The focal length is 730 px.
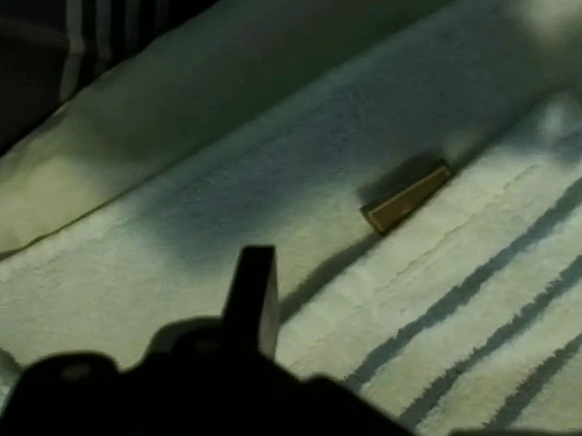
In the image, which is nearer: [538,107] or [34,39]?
[538,107]

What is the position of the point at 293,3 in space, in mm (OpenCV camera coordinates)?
(1, -69, 232)

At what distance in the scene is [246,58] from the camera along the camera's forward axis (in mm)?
241

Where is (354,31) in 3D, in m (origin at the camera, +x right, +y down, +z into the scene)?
(0.020, -0.059, 0.230)

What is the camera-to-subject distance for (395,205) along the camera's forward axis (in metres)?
0.255

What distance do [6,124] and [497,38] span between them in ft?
0.611

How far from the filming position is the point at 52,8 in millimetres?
267

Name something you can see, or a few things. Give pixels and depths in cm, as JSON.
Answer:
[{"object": "small brown tag", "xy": [406, 200], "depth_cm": 25.4}]

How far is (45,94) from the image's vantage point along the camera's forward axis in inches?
11.14

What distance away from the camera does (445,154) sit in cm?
24.4

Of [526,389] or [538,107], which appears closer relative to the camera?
[538,107]

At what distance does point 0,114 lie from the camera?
28.7cm

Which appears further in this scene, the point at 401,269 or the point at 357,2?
the point at 401,269

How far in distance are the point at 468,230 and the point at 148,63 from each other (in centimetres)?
12.4

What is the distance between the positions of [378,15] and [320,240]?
0.278 ft

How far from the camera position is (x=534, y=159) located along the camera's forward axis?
237mm

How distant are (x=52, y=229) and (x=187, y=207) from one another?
0.179 feet

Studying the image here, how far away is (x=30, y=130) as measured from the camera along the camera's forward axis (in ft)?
0.952
